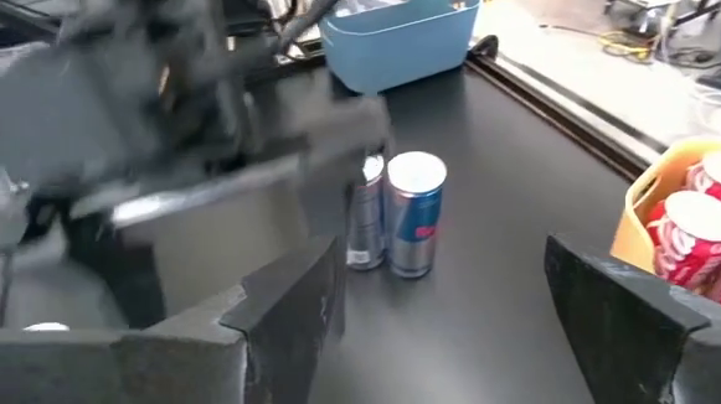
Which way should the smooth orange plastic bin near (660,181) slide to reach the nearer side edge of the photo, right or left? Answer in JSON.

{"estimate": "right"}

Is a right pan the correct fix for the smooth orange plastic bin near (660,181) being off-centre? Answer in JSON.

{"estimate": "yes"}

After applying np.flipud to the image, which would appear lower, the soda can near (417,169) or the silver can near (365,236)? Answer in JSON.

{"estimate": "the soda can"}

